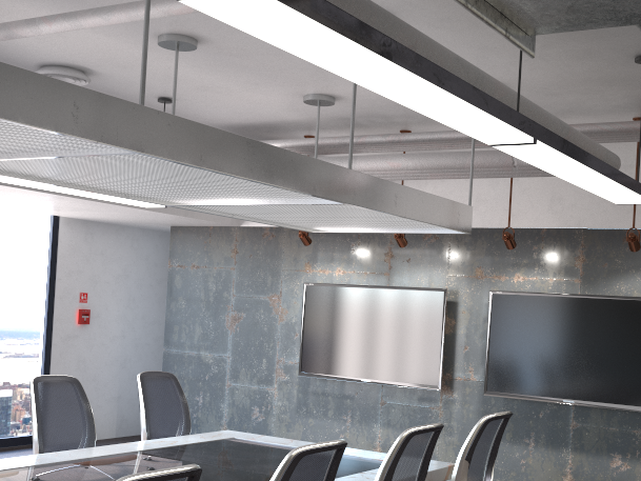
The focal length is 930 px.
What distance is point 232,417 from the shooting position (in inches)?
396

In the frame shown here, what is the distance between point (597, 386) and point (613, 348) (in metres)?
0.35

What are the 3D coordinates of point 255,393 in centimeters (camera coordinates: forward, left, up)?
(992, 70, -163)

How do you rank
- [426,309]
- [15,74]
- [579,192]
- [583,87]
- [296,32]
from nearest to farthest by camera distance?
[296,32]
[15,74]
[583,87]
[579,192]
[426,309]

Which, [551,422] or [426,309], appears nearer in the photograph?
[551,422]

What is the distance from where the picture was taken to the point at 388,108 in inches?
301

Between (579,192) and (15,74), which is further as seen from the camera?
(579,192)

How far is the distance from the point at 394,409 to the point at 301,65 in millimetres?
3881

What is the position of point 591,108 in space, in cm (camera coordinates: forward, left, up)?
(714, -207, 101)

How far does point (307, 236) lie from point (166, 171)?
4538 mm

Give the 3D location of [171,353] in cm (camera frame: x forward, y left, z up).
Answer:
(1062, 169, -128)

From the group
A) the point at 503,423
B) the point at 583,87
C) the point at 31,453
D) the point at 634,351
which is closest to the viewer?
the point at 503,423

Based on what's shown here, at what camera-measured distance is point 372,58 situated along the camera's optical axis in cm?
279

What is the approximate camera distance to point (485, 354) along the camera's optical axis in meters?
8.38

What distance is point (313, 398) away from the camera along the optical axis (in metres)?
9.51

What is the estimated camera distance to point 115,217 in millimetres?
10070

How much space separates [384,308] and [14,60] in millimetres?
4017

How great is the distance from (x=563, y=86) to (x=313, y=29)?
14.4 ft

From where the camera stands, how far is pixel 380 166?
7260mm

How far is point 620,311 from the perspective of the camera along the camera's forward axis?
305 inches

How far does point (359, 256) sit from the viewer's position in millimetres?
9365

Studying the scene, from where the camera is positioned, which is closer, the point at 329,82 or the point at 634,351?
the point at 329,82

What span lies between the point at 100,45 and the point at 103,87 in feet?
4.23
